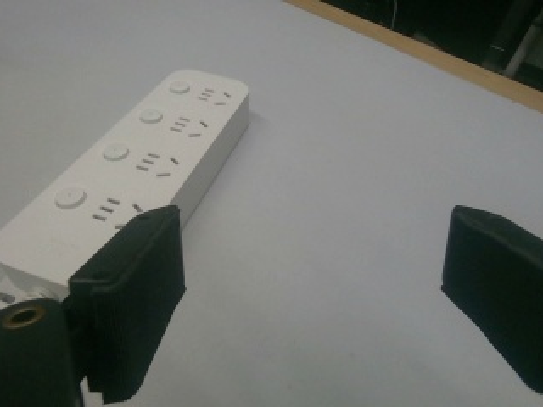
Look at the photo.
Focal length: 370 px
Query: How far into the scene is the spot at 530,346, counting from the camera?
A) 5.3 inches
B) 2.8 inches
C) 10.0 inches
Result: B
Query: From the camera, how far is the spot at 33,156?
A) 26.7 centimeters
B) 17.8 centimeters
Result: A
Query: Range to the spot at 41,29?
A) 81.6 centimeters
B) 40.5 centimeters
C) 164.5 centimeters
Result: B
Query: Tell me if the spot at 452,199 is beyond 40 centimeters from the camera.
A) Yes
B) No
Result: B
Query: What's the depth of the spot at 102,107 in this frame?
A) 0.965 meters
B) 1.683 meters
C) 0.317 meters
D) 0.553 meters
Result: C
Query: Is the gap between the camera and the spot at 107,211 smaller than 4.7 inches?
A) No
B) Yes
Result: A
